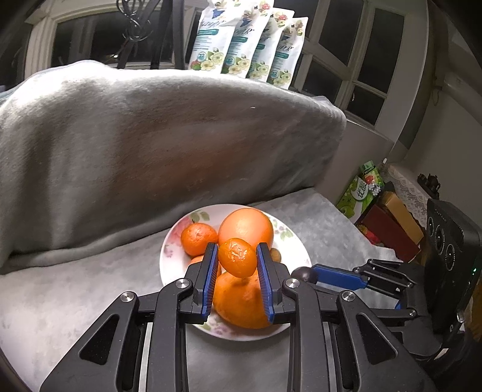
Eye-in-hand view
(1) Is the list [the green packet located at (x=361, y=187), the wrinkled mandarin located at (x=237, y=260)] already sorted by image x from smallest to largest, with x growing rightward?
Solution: no
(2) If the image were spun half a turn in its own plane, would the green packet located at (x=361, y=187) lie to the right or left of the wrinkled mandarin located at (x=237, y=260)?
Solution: left
